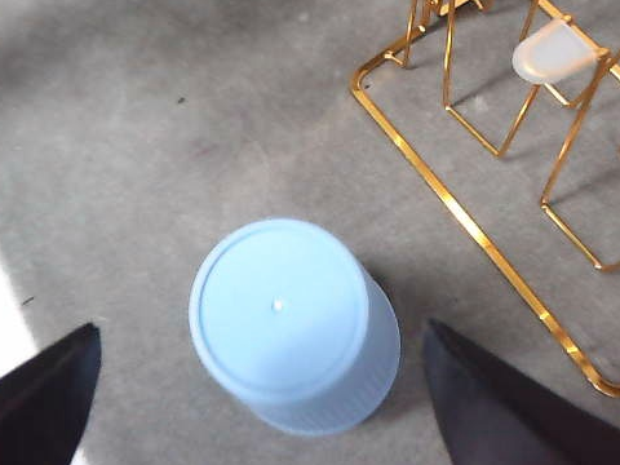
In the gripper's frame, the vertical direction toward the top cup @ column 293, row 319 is down.
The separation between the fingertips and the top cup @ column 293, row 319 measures 0.057 meters.
